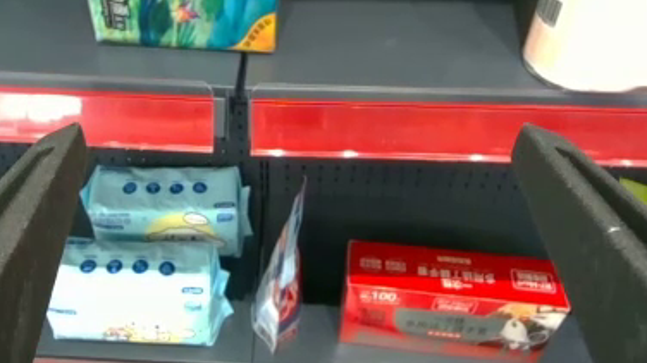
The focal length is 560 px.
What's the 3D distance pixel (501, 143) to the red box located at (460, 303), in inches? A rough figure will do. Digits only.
11
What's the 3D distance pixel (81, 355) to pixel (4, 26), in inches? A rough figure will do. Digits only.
16
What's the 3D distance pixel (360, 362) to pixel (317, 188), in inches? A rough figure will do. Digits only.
9
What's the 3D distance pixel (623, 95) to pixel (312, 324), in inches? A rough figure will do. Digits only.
18
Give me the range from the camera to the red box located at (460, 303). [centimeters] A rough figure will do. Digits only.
65
